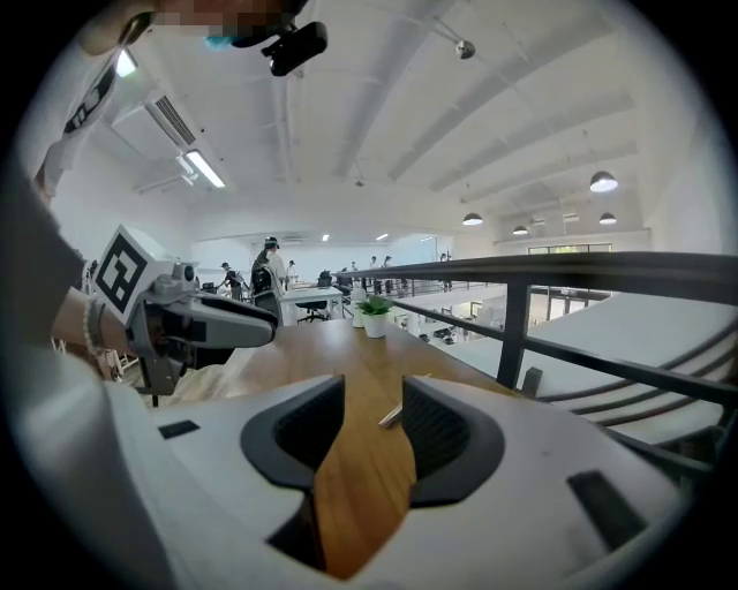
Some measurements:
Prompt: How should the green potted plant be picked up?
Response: Grip it gently by its white pot and keep it upright so the leaves aren't crushed.

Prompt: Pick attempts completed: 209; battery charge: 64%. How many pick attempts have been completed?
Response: 209 pick attempts have been completed.

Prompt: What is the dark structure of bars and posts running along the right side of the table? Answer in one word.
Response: Railing

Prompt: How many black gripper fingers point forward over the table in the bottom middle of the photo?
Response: Two fingers

Prompt: Less than 50 centimetres between the lens and the spot at pixel (x=392, y=414)? True or false?
Response: true

